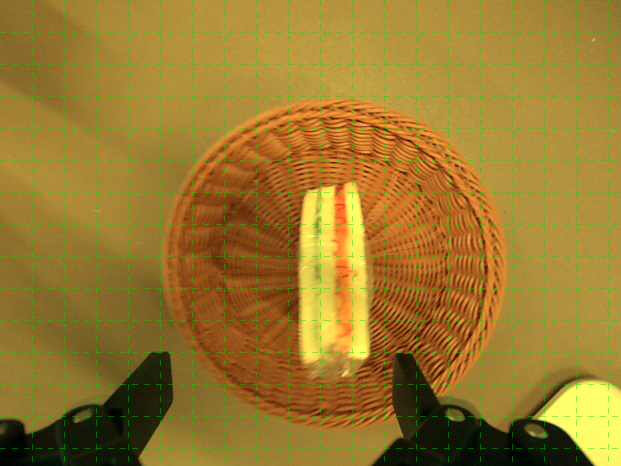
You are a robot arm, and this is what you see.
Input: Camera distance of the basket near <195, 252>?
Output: Looks like 35.2 cm.
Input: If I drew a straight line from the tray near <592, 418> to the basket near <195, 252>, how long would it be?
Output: Estimated: 43.2 cm.
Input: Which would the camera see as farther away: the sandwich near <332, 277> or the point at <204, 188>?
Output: The point at <204, 188> lies farther out.
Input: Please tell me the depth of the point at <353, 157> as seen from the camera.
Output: It's 34.5 cm away.
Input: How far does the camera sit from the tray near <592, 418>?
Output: Close to 38.3 cm.
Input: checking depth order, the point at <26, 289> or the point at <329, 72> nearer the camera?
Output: The point at <329, 72> is closer to the camera.
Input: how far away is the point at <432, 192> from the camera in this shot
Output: Roughly 33.2 cm.
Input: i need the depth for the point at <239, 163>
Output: 32.7 cm or so.
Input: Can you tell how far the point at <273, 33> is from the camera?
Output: Approximately 33.9 cm.
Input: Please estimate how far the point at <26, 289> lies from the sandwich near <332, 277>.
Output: Best guess: 35.8 cm.
